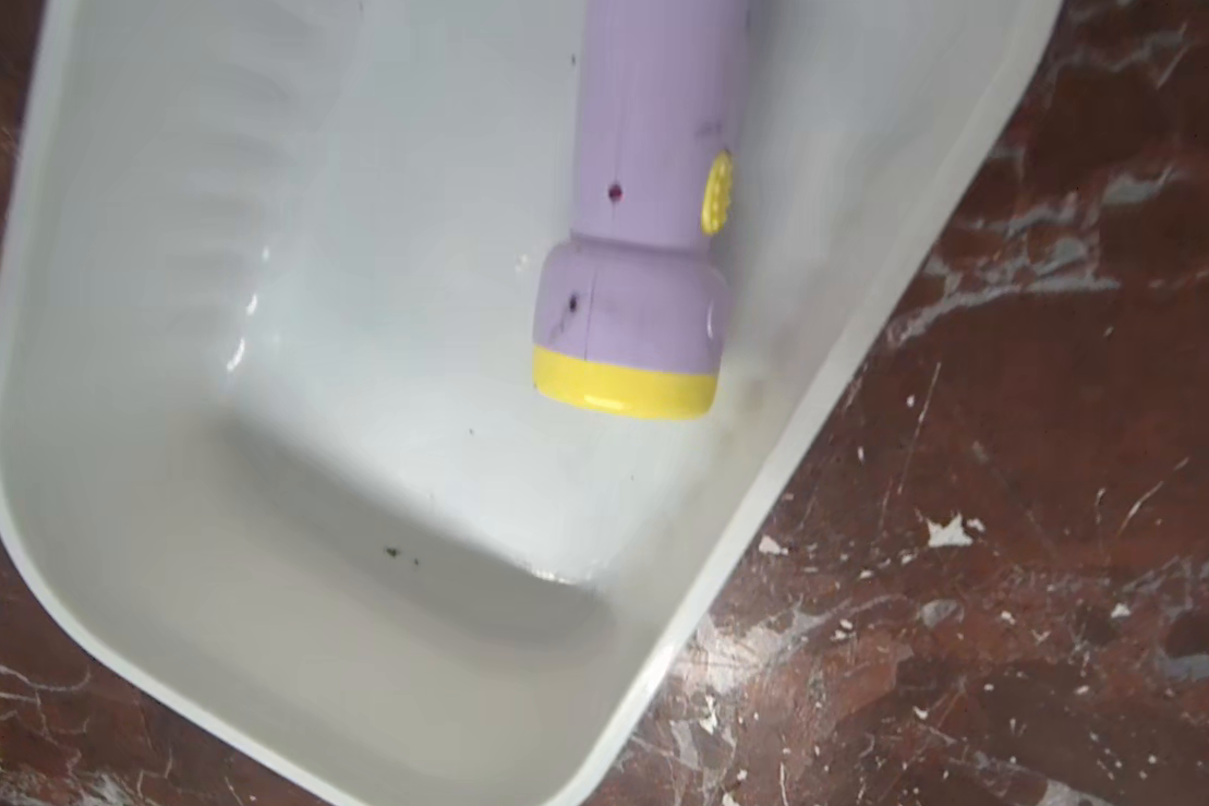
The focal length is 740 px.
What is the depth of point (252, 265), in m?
0.214
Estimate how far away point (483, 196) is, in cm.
20.1
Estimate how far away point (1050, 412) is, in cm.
19.6
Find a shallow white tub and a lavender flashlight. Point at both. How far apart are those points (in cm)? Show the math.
Shallow white tub: pixel (401, 565), depth ≈ 23.6 cm
Lavender flashlight: pixel (635, 301), depth ≈ 15.9 cm
Offset in the image plane ≈ 9.9 cm
Depth offset = 23.6 - 15.9 = 7.7 cm
Total distance = sqrt(offset in the image plane^2 + depth offset^2) = sqrt(9.9^2 + 7.7^2) = 12.5 cm
